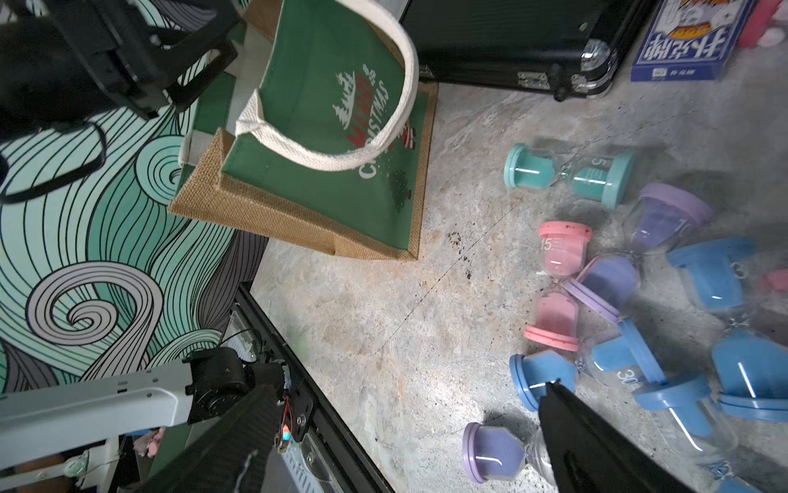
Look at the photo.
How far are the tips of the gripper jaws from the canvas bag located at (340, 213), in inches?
8.8 inches
